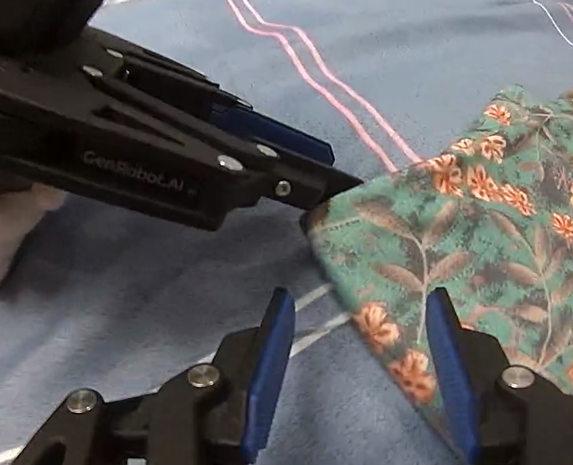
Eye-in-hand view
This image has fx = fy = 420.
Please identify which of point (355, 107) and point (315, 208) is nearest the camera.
Point (315, 208).

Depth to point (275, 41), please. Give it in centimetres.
About 25.2 centimeters.

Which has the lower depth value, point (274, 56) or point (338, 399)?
Point (338, 399).

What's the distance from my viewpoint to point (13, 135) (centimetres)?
About 7.6 centimeters.

